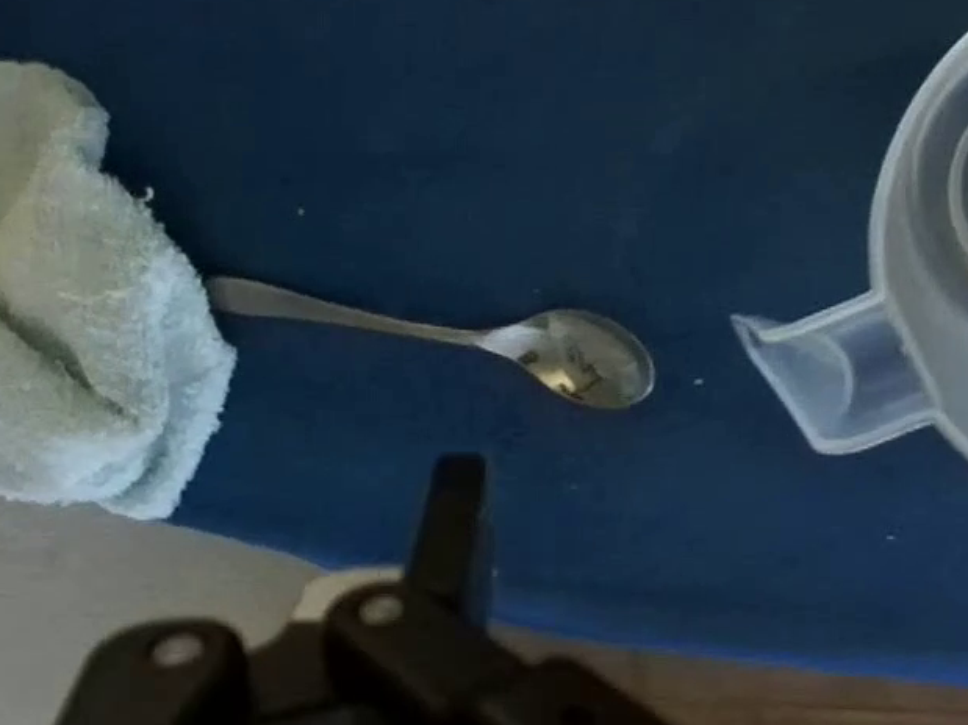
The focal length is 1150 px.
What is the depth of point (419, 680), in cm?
10.0
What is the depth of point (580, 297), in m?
0.40
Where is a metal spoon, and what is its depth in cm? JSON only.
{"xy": [580, 360], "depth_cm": 39.7}
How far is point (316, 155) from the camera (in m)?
0.41
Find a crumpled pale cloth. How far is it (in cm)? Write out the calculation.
Position in the image: (66, 357)
Endpoints: (42, 504), (99, 103)
Size in pixels = sqrt((99 - 42)^2 + (504 - 103)^2) = 405 px
Real size: about 14.8 cm
Distance from the camera = focal length * real size / size in pixels = 1150 * 14.8 / 405 = 42.0 cm
